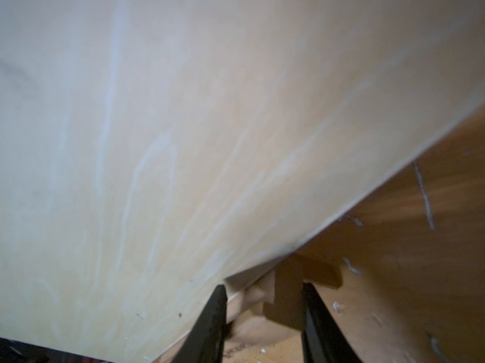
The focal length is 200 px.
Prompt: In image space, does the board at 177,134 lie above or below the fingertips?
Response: Above.

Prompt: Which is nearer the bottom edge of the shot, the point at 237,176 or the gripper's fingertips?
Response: The gripper's fingertips.

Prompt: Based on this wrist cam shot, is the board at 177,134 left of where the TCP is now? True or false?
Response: True.

